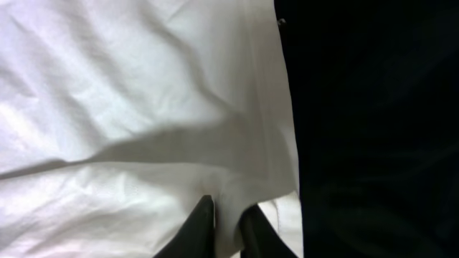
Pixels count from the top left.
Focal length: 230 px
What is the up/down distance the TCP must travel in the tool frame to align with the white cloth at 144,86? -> Up by 1.1 in
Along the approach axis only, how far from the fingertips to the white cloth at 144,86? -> 3.8 in
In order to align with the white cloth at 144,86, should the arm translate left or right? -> Left
